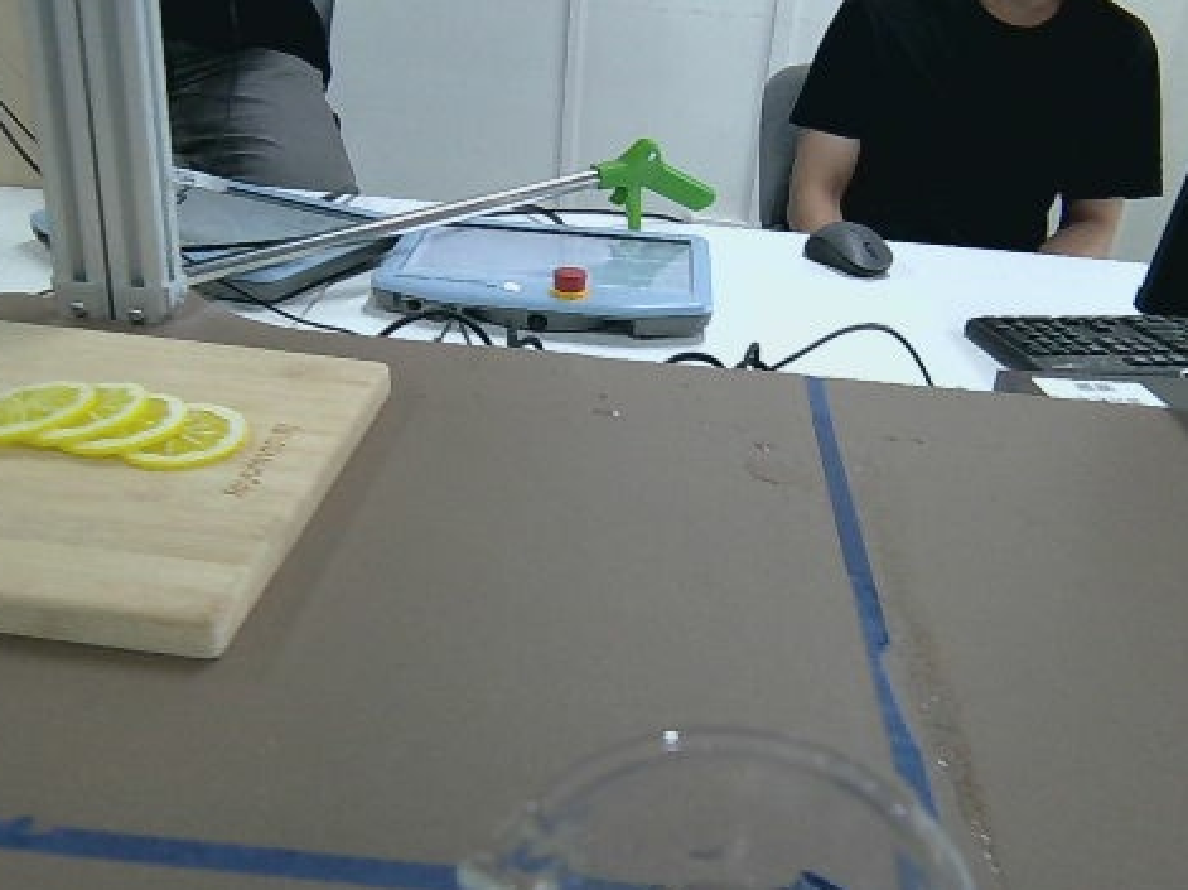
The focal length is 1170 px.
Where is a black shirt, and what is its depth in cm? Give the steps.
Location: (979, 114)
Edges: (805, 86), (1160, 117)
Apparent span = sqrt((1160 - 805)^2 + (117 - 86)^2) = 356 px
True span: about 49.0 cm
Distance = focal length * true span / apparent span = 1170 * 49.0 / 356 = 161.0 cm
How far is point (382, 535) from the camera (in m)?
0.491
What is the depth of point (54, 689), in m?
0.388
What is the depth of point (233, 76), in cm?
154.5
